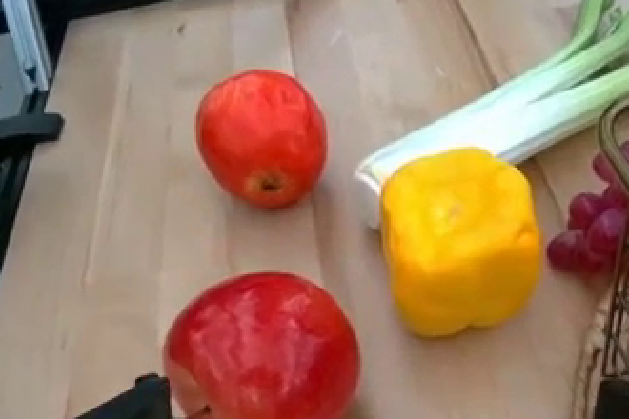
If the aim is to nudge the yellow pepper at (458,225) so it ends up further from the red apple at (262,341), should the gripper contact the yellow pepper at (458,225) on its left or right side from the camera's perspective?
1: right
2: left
2
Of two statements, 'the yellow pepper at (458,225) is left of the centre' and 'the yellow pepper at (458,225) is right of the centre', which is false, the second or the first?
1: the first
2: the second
1
